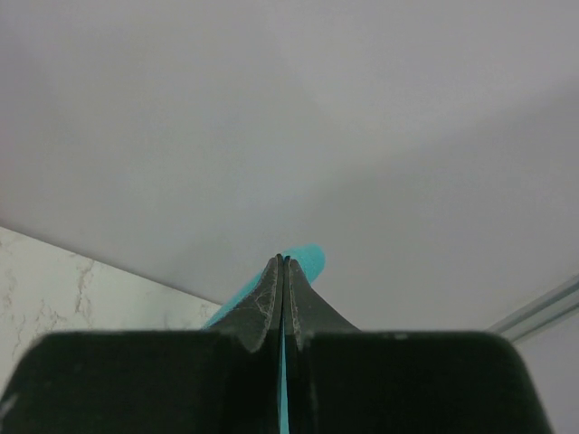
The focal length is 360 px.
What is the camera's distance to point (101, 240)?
0.604m

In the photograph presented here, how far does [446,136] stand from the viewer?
38.5cm

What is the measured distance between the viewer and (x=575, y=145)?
0.366 metres

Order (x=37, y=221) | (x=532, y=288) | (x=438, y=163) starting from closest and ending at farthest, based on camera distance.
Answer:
1. (x=438, y=163)
2. (x=532, y=288)
3. (x=37, y=221)

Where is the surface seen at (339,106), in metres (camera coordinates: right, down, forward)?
(0.056, -0.121, 0.381)

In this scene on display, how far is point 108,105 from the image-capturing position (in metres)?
0.425

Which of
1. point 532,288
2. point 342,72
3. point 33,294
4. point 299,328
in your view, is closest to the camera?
point 299,328

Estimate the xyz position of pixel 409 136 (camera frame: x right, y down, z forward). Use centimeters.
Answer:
(13.5, -9.0, 39.2)

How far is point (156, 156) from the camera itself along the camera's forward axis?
46.5 centimetres

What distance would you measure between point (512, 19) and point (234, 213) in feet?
1.253

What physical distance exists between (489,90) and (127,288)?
2.013 feet

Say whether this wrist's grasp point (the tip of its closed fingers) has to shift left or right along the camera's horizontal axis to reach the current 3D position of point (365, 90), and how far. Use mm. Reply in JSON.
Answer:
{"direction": "right", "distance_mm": 82}

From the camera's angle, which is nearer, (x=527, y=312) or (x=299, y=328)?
(x=299, y=328)

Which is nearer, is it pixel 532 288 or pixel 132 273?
pixel 532 288

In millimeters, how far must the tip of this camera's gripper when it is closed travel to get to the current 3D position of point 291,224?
360

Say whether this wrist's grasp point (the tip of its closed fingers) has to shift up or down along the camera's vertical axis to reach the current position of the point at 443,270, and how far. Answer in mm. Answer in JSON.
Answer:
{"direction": "down", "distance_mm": 57}

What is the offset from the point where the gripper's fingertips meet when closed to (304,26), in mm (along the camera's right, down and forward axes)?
(18, -204, 187)

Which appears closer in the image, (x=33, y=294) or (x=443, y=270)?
(x=443, y=270)

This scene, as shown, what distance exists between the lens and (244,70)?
0.372m

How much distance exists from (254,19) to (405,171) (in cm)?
23.5

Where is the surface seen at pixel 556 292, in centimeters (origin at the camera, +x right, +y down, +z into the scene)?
(38.0, 10.6, 49.5)

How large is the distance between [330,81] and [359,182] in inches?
5.16

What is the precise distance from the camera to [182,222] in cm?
54.3

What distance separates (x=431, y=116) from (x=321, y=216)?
0.622 ft

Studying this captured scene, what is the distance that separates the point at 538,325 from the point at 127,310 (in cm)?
65.1

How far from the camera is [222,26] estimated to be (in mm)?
348

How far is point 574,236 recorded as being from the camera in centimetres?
43.8
